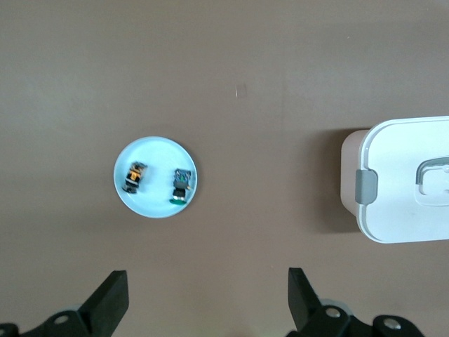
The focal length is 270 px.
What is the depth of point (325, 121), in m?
0.625
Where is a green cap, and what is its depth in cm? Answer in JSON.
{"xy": [178, 201], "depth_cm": 61.0}
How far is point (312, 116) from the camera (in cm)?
62.2
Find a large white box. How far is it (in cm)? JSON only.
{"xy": [403, 154], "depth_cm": 48.4}
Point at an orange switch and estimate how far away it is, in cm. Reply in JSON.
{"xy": [135, 177], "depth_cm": 58.5}
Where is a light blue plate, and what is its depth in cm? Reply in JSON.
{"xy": [155, 149], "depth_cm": 61.4}
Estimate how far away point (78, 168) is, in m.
0.616
